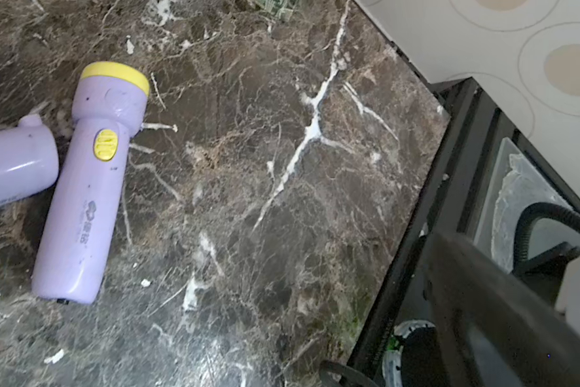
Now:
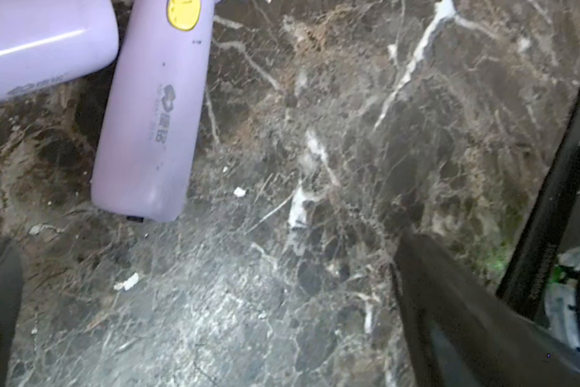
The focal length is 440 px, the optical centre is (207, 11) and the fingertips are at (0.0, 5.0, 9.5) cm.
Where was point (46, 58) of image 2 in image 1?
[5, 183]
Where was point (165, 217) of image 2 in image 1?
[85, 300]
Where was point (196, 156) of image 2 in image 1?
[111, 254]
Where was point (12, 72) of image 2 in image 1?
out of view
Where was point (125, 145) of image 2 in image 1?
[58, 246]
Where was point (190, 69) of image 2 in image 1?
[108, 189]
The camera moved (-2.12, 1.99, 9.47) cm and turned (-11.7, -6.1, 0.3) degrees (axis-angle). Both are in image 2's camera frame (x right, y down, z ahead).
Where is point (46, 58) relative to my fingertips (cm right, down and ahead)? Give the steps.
Match in image 1: (5, 183)
Lens distortion: small, but non-square pixels can throw off triangulation
Depth by eye ≈ 15.7 cm
Right of the camera = (x − centre x) × depth / focal length = (46 − 207) × 15.7 / 440 = -5.7 cm
Down from the camera = (y − centre y) × depth / focal length = (58 − 11) × 15.7 / 440 = 1.7 cm
Offset = (right, down, depth) − fingertips = (-5.7, 1.7, 15.7) − (0.0, 5.0, 9.5) = (-5.7, -3.3, 6.2) cm
Would the fingertips close on that exact spot? no
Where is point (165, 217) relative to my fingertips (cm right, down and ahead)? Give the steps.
Match in image 1: (85, 300)
Lens distortion: small, but non-square pixels can throw off triangulation
Depth by eye ≈ 15.4 cm
Right of the camera ≈ -1.4 cm
Down from the camera ≈ 6.7 cm
Offset = (right, down, depth) − fingertips = (-1.4, 6.7, 15.4) − (0.0, 5.0, 9.5) = (-1.4, 1.7, 5.9) cm
Would the fingertips close on that exact spot? no
